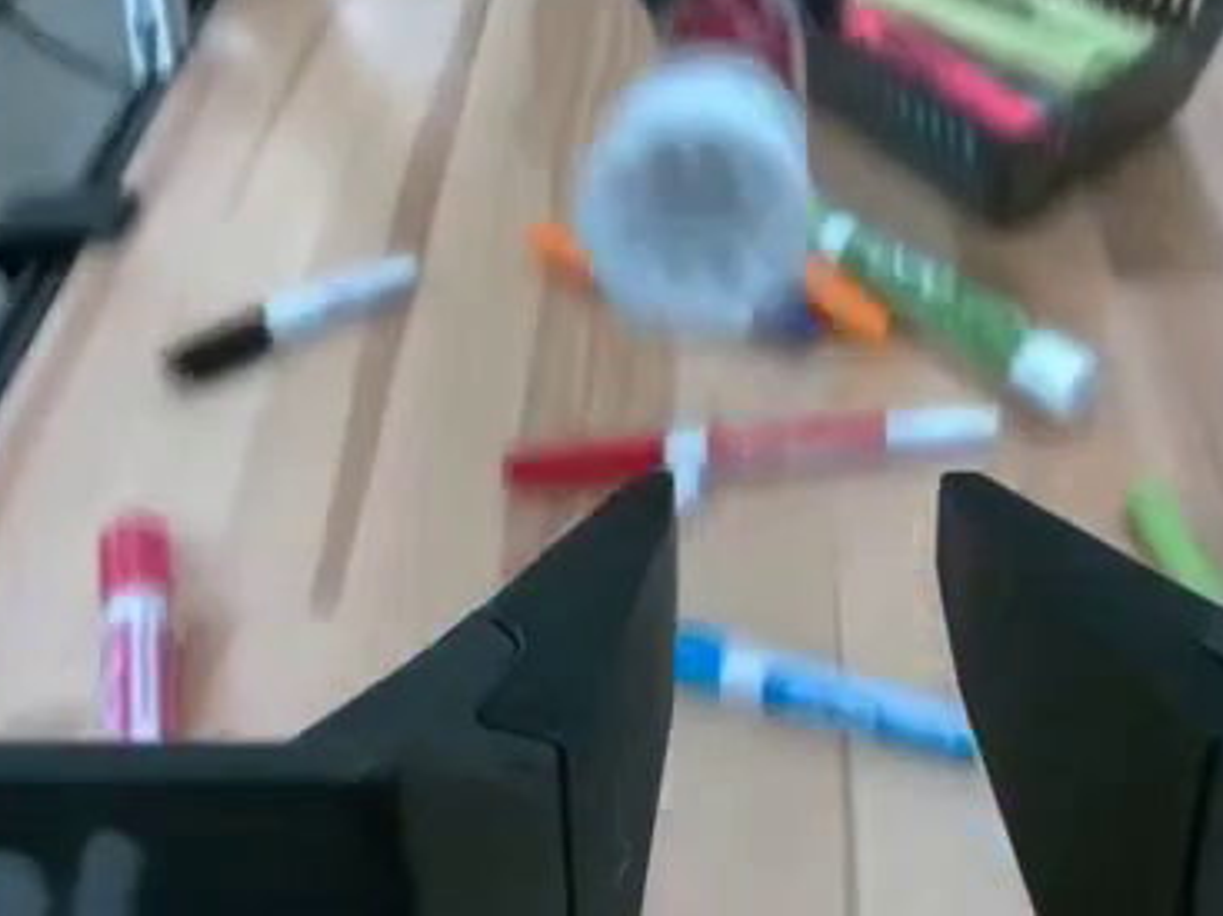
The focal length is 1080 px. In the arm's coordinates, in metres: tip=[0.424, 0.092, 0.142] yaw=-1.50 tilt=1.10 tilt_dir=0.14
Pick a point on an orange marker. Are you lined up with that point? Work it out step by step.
Orange marker: pixel (838, 294)
Going straight down, the gripper lands at: (854, 912)
Gap right in the image ≈ 0.008 m
Gap up in the image ≈ 0.161 m
Image right, in the arm's axes = (cos(yaw), sin(yaw)) = (cos(-1.50), sin(-1.50)) = (0.071, -0.997)
Image up, in the arm's axes = (-sin(yaw), cos(yaw)) = (0.997, 0.071)
Move = gap right × image right + gap up × image up = 0.008 × (0.071, -0.997) + 0.161 × (0.997, 0.071) = (0.161, 0.003) m
New position = tip + move = (0.424, 0.092) + (0.161, 0.003) = (0.585, 0.095) m
Distance to move = √(0.161² + 0.003²) = 0.161 m
Lined up (within 0.02 m)? 0.161 ≥ 0.02, so no
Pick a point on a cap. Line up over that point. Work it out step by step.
Cap: pixel (1051, 364)
Going straight down, the gripper lands at: (854, 912)
Gap right in the image ≈ 0.062 m
Gap up in the image ≈ 0.123 m
Image right, in the arm's axes = (cos(yaw), sin(yaw)) = (cos(-1.50), sin(-1.50)) = (0.071, -0.997)
Image up, in the arm's axes = (-sin(yaw), cos(yaw)) = (0.997, 0.071)
Move = gap right × image right + gap up × image up = 0.062 × (0.071, -0.997) + 0.123 × (0.997, 0.071) = (0.127, -0.053) m
New position = tip + move = (0.424, 0.092) + (0.127, -0.053) = (0.551, 0.039) m
Distance to move = √(0.127² + (-0.053)²) = 0.138 m
Lined up already (within 0.02 m)? 0.138 ≥ 0.02, so no
